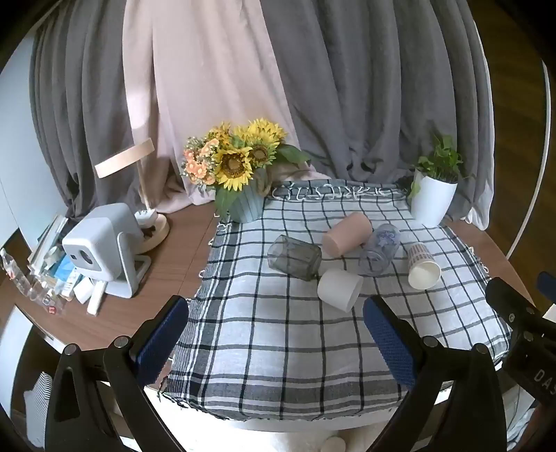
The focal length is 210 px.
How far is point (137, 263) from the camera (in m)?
0.486
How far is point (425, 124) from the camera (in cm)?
46.3
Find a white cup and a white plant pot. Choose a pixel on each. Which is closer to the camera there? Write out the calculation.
White cup: pixel (338, 289), depth: about 32.5 cm
White plant pot: pixel (431, 201), depth: about 46.8 cm
Compare the depths: 32.5 < 46.8
Closer: white cup
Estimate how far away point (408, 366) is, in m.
0.055
